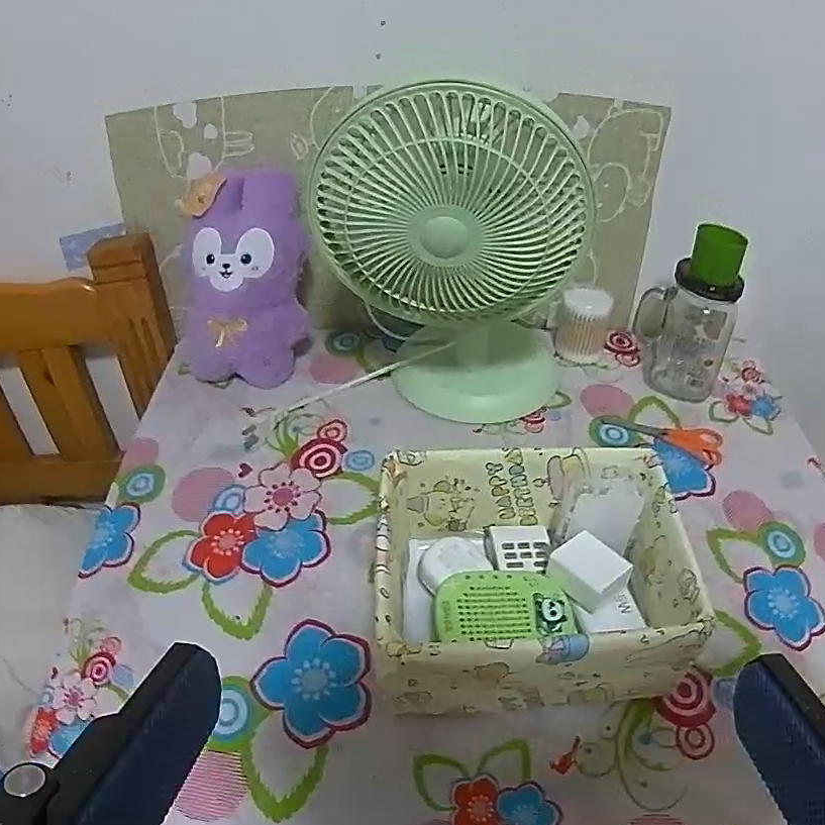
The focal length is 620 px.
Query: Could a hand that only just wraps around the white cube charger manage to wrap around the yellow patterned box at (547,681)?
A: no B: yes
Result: A
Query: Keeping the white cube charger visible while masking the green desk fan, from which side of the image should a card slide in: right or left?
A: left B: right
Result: A
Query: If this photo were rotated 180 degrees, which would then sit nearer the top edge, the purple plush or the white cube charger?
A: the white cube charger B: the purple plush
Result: A
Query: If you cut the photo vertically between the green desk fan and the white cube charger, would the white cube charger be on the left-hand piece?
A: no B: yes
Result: A
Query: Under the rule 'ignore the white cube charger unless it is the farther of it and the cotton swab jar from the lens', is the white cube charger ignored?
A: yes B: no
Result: A
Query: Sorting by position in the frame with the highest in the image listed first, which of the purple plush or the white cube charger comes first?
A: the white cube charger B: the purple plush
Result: B
